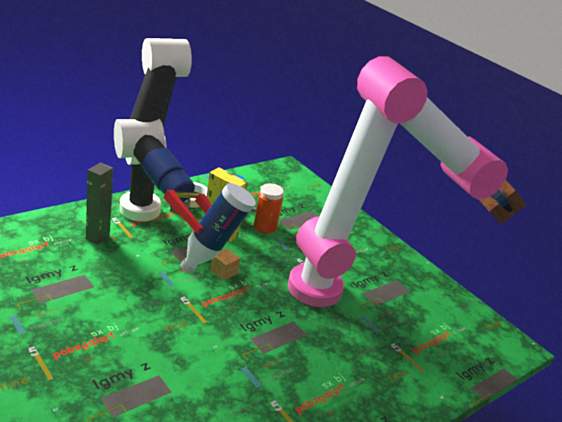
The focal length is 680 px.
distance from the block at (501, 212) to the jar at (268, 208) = 0.61 metres
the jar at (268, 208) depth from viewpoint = 1.78 metres
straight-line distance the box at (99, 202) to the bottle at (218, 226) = 0.46 metres
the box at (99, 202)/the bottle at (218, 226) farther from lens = the box
